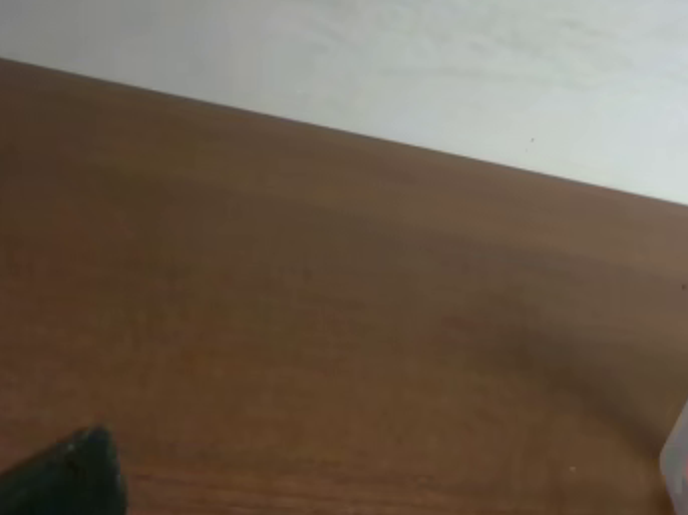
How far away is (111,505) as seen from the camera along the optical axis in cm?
10.0

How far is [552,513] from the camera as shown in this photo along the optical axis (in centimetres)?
29.2

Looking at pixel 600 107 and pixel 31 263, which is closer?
pixel 31 263

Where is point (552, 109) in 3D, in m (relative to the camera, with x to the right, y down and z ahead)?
(0.195, -0.139, 0.582)

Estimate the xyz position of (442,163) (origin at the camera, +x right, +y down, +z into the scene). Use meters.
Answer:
(0.093, -0.088, 0.597)

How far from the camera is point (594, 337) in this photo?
1.341 ft

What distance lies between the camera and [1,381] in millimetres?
321

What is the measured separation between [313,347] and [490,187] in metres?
0.276

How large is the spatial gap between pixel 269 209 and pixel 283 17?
7.74 inches

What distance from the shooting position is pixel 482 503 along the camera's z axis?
29.3cm

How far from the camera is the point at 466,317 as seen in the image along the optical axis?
409 mm

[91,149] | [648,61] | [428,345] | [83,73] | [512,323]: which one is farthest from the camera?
[83,73]

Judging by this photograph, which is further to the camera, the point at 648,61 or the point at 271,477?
the point at 648,61

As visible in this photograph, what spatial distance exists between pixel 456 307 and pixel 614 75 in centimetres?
29.9

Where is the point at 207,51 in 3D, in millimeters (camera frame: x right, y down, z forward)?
(-119, -185, 596)

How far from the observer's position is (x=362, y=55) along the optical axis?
0.579 m

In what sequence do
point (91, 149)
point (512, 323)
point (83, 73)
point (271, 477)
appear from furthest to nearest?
point (83, 73), point (91, 149), point (512, 323), point (271, 477)

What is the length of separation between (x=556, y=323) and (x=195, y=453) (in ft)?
0.778

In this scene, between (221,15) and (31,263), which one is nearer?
(31,263)

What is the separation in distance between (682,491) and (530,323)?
5.58 inches

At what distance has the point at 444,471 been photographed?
30.6cm

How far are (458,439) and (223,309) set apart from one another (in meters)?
0.151

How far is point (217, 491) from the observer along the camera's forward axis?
0.936 ft
